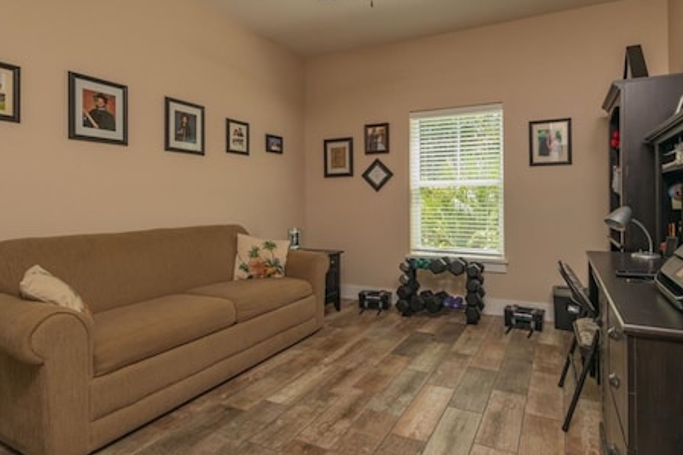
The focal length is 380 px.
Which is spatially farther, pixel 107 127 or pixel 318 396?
pixel 107 127

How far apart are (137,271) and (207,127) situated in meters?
1.43

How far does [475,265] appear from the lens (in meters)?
3.55

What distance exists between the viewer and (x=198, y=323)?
243 centimetres

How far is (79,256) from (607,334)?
287cm

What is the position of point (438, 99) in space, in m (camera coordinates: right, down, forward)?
(1.04, -1.35, 3.85)

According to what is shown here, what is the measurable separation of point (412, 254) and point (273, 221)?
157cm

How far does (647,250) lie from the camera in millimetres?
2281

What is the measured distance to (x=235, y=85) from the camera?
3.79m

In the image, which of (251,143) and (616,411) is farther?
(251,143)

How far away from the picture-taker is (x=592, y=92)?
10.3 ft

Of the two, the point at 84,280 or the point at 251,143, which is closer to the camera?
the point at 84,280

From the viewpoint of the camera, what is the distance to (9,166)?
2419 mm

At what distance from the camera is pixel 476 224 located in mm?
3799

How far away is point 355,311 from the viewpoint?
4.07 m

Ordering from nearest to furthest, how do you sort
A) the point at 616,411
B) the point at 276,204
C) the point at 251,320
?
the point at 616,411, the point at 251,320, the point at 276,204

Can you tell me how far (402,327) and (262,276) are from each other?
1315 millimetres

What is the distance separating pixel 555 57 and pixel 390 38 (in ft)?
5.53

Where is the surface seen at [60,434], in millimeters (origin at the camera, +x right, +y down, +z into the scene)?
(-1164, 859, 1849)

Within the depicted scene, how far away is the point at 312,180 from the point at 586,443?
12.1ft

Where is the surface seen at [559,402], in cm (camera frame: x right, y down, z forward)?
(124, 98, 213)

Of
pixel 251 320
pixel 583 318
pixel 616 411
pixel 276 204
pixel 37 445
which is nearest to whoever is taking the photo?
pixel 616 411

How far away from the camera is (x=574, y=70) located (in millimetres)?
3184
